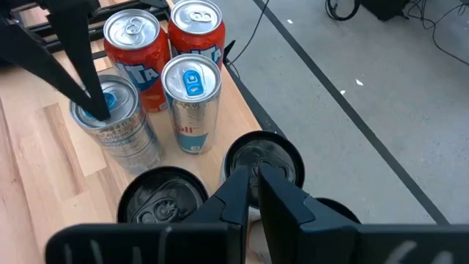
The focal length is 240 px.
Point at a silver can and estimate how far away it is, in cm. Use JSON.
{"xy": [111, 127], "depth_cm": 18.5}
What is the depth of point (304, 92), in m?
1.62
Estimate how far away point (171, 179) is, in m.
0.15
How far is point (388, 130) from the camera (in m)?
1.57
